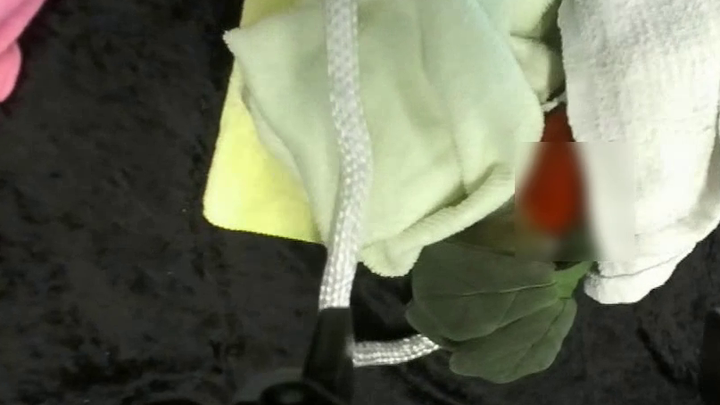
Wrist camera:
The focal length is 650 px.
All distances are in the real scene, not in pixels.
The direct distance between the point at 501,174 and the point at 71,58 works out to 210 mm.
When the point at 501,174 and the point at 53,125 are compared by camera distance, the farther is the point at 53,125.
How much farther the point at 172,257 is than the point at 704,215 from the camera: 79 mm.
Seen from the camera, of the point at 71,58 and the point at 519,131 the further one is the point at 71,58.
